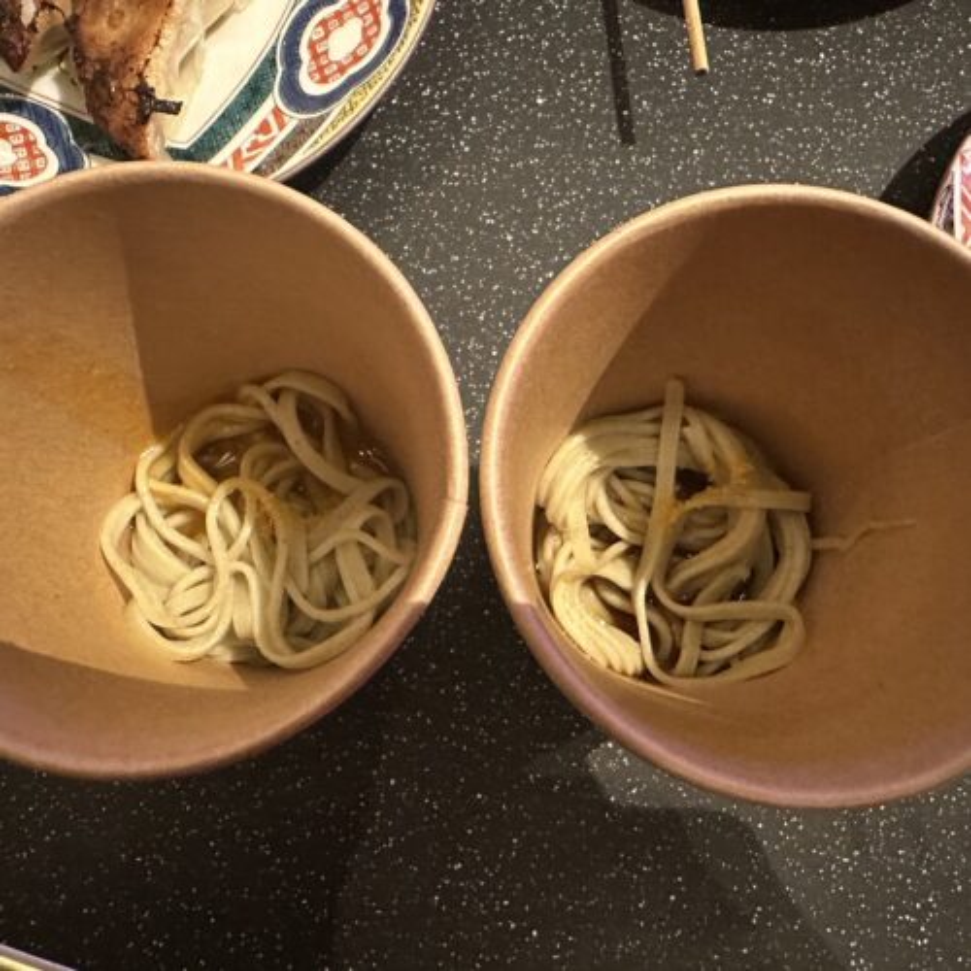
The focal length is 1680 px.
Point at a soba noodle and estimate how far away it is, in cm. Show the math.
Pixel: (261, 531)
Edge pixels: (129, 604), (381, 465)
Apparent size = sqrt((381 - 129)^2 + (604 - 465)^2) = 288 px
True size: about 5.8 cm
Distance from the camera = focal length * true size / apparent size = 1680 * 5.8 / 288 = 33.8 cm
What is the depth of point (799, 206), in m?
0.288
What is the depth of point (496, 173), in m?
0.379
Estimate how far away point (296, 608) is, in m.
0.334
